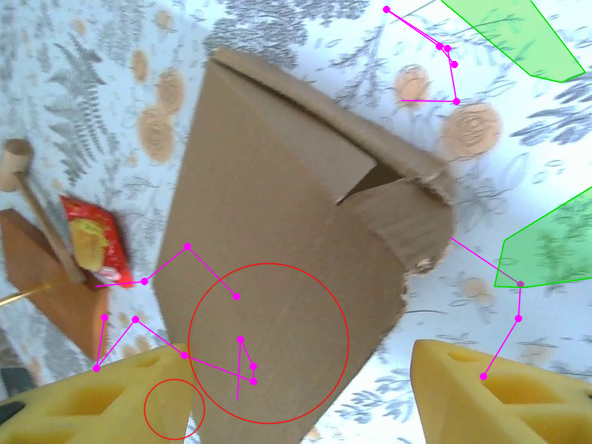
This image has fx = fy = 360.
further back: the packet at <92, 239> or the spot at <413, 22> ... the packet at <92, 239>
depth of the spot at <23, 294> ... 45 cm
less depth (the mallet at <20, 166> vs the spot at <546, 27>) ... the spot at <546, 27>
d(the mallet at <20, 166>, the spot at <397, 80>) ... 44 cm
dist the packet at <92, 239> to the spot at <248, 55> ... 28 cm
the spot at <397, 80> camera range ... 20 cm
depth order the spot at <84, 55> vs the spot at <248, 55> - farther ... the spot at <84, 55>
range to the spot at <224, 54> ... 19 cm
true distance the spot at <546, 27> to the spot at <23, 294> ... 57 cm
